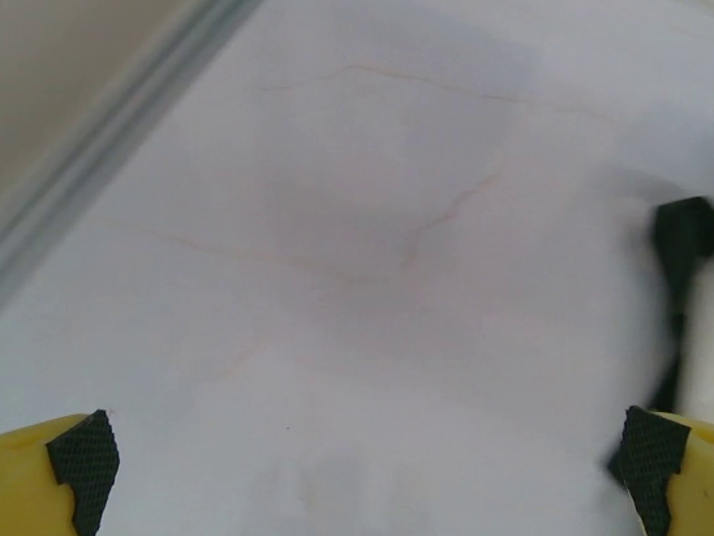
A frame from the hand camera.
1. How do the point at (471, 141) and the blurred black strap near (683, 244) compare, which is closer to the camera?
The blurred black strap near (683, 244)
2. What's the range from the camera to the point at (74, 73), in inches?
13.4 inches
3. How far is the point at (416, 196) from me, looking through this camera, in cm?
31.3 centimetres
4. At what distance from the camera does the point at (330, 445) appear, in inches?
10.1 inches
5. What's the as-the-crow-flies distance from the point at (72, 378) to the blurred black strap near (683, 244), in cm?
33.2 centimetres
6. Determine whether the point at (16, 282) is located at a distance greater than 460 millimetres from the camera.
No
